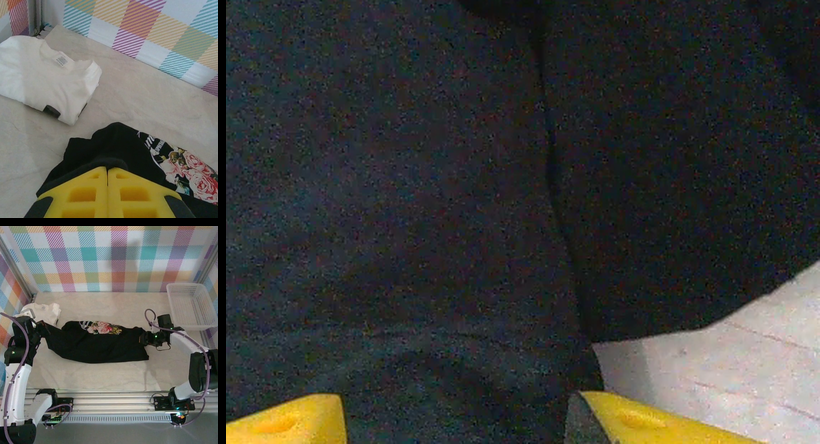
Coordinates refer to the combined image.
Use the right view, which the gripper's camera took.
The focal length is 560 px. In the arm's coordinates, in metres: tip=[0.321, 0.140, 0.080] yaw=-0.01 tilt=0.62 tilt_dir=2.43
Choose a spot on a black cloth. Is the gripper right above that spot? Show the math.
Black cloth: pixel (354, 153)
Spot straight below the gripper: (549, 346)
Error right in the picture ~ -0.041 m
Error up in the picture ~ 0.046 m
Picture right, in the arm's axes = (cos(yaw), sin(yaw)) = (cos(-0.01), sin(-0.01)) = (1.000, -0.010)
Picture up, in the arm's axes = (-sin(yaw), cos(yaw)) = (0.010, 1.000)
Move = error right * picture right + error up * picture up = -0.041 * (1.000, -0.010) + 0.046 * (0.010, 1.000) = (-0.041, 0.046) m
Goal = tip + move = (0.321, 0.140) + (-0.041, 0.046) = (0.280, 0.186) m
Distance to move = sqrt((-0.041)**2 + 0.046**2) = 0.062 m
Lined up (within 0.02 m)? 0.062 >= 0.02, so no
